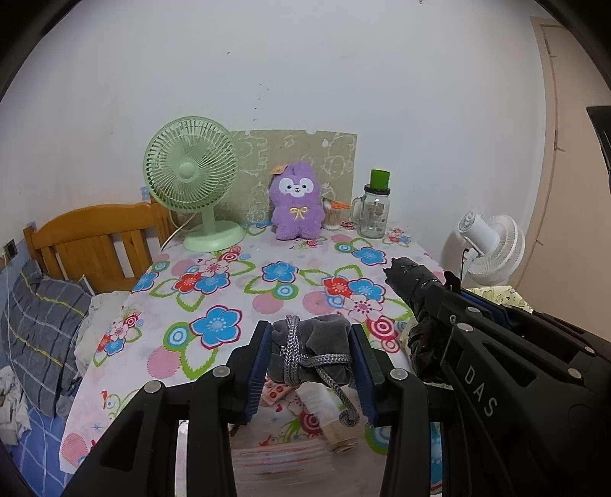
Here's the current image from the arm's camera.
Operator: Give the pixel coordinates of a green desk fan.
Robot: [190, 176]
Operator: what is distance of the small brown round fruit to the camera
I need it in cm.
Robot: Not in the image
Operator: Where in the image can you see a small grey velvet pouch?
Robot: [317, 343]
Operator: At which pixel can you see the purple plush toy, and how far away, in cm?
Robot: [293, 206], 58.1 centimeters
